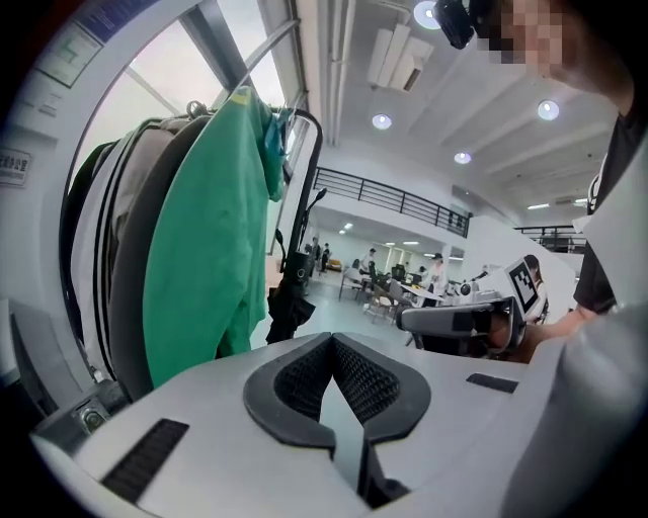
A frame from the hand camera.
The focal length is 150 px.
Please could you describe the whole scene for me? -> The view looks past a gripper into a bright, white indoor space with a high ceiling and a railed upper level. Clothes hang from a rack on the left, and a person whose face is pixelated is close by on the right. Further back, several people are around tables and chairs.
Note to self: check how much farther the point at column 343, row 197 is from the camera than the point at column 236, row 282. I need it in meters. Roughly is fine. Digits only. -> 4.7
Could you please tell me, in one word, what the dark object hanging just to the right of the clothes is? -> Umbrella
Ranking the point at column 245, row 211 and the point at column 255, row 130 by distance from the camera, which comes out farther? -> point at column 255, row 130
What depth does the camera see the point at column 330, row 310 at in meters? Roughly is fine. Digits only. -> 2.9
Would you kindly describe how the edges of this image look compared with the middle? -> The edges are curved and distorted by a wide-angle lens, with dark corners around the brighter middle.
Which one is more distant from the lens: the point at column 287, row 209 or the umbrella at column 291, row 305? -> point at column 287, row 209
